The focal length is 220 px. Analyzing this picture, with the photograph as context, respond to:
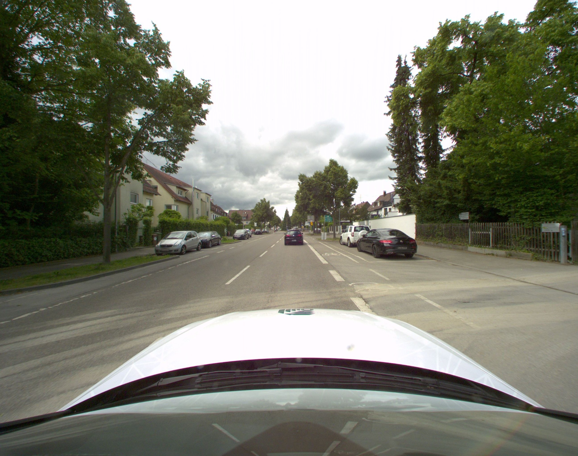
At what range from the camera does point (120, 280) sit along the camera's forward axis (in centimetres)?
694

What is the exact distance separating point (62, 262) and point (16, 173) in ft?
13.7

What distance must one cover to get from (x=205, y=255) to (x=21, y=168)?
8.26m

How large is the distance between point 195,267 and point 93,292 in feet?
11.8

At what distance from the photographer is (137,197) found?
72.6 ft

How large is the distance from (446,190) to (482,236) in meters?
2.76

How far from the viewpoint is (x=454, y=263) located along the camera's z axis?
843 centimetres

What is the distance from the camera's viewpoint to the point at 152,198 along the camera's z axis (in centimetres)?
2632

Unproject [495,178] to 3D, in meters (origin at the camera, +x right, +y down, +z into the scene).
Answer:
(7.80, -1.84, 8.32)

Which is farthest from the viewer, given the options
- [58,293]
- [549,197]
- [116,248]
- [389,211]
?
[389,211]

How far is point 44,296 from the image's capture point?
17.5 feet

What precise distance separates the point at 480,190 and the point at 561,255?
3724mm

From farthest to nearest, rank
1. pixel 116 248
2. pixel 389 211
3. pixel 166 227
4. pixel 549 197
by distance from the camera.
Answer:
pixel 389 211 → pixel 166 227 → pixel 116 248 → pixel 549 197

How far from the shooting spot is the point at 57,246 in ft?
35.3

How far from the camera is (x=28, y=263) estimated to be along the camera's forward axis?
9580 mm

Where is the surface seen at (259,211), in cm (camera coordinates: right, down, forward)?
(-1082, -486, 7022)

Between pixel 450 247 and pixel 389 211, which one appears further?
pixel 389 211

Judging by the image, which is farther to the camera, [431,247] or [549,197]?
[431,247]

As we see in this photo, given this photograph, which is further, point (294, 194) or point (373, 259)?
point (294, 194)

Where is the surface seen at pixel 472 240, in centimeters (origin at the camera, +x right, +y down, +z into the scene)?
(904, 68, 1091)

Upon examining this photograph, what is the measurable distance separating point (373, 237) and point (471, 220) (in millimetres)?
5312

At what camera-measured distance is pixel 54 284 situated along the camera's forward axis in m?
6.25

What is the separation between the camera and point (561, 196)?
904 cm
